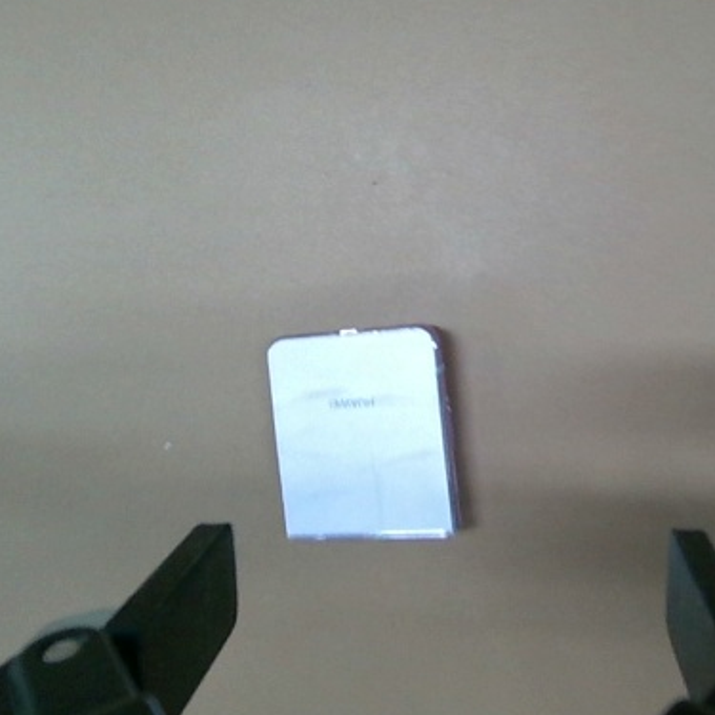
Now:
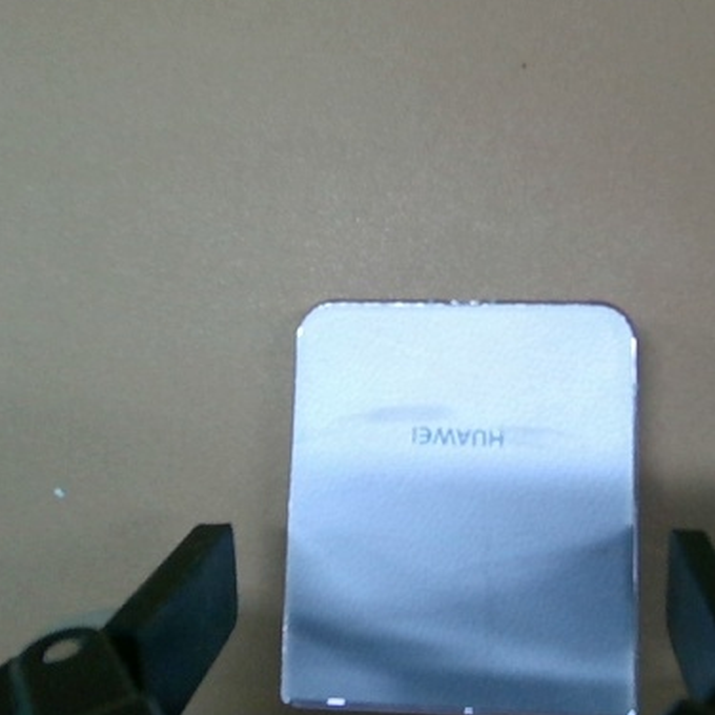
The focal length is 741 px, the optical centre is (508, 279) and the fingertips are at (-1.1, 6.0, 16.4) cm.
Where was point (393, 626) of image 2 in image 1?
[334, 498]
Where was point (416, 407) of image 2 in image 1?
[330, 389]
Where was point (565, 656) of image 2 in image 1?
[416, 506]
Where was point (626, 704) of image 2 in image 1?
[448, 525]
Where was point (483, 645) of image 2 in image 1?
[377, 504]
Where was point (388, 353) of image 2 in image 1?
[311, 364]
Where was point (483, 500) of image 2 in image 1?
[367, 433]
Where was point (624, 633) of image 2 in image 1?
[443, 492]
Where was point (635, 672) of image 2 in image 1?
[452, 510]
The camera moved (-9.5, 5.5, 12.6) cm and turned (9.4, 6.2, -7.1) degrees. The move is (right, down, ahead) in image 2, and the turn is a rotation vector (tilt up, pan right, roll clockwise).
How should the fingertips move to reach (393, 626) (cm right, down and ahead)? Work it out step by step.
In image 1: (334, 498)
Lens distortion: small
Corrected for the turn = (334, 498) rotated by (-9.4, -6.2, 7.1) degrees = (196, 617)
Shift in x = 196 - 393 = -197 px
Pixels from centre = 196 - 508 = -312 px
Depth = (focal length · move right - pixels from centre · move ahead) / shift = (741 · (-9.5) - (-312) · 12.6) / (-197) = (-7039.5 - (-3931.2)) / (-197) = -3108.3 / (-197) = 15.8 cm
Right of the camera = (x - centre x) · depth / focal length = (393 - 508) · 15.8 / 741 = -2.5 cm
Down from the camera = (y - centre y) · depth / focal length = (626 - 279) · 15.8 / 741 = 7.4 cm
From the fingertips = (right, down, depth) - fingertips = (-2.5, 7.4, 15.8) - (-1.1, 6.0, 16.4) = (-1.4, 1.4, -0.6) cm
Between the fingers? maybe
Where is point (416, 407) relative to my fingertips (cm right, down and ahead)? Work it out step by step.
In image 1: (330, 389)
Lens distortion: small
Corrected for the turn = (330, 389) rotated by (-9.4, -6.2, 7.1) degrees = (213, 493)
Shift in x = 213 - 416 = -203 px
Pixels from centre = 213 - 508 = -295 px
Depth = (focal length · move right - pixels from centre · move ahead) / shift = (741 · (-9.5) - (-295) · 12.6) / (-203) = (-7039.5 - (-3717)) / (-203) = -3322.5 / (-203) = 16.4 cm
Right of the camera = (x - centre x) · depth / focal length = (416 - 508) · 16.4 / 741 = -2.0 cm
Down from the camera = (y - centre y) · depth / focal length = (407 - 279) · 16.4 / 741 = 2.8 cm
From the fingertips = (right, down, depth) - fingertips = (-2.0, 2.8, 16.4) - (-1.1, 6.0, 16.4) = (-0.9, -3.2, 0.0) cm
Between the fingers? no
